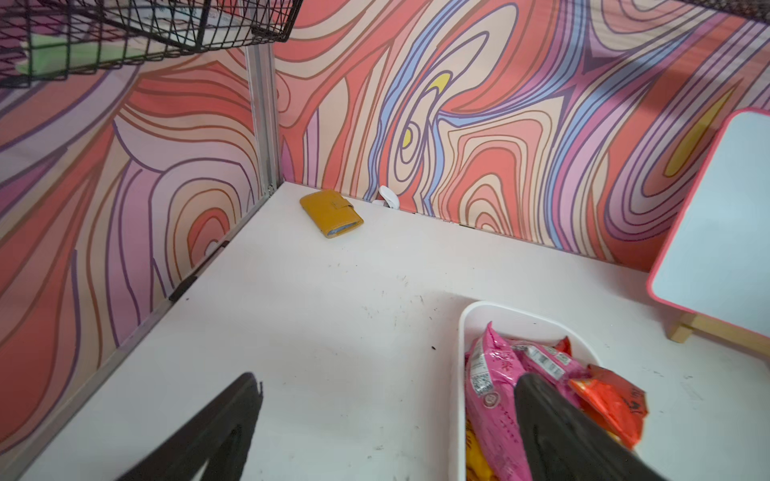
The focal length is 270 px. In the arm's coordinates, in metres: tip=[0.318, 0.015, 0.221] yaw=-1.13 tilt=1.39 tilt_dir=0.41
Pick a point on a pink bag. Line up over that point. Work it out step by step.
Pink bag: pixel (493, 368)
Spot straight below the gripper: below the picture
Error right in the picture ≈ 0.119 m
Error up in the picture ≈ 0.079 m
Picture right, in the arm's axes = (cos(yaw), sin(yaw)) = (cos(-1.13), sin(-1.13)) = (0.427, -0.904)
Picture up, in the arm's axes = (-sin(yaw), cos(yaw)) = (0.904, 0.427)
Move = error right · picture right + error up · picture up = 0.119 · (0.427, -0.904) + 0.079 · (0.904, 0.427) = (0.122, -0.074) m
Goal = tip + move = (0.318, 0.015) + (0.122, -0.074) = (0.440, -0.059) m
Distance to move = √(0.122² + (-0.074)²) = 0.143 m
Lined up to begin with (within 0.02 m)? 0.143 ≥ 0.02, so no
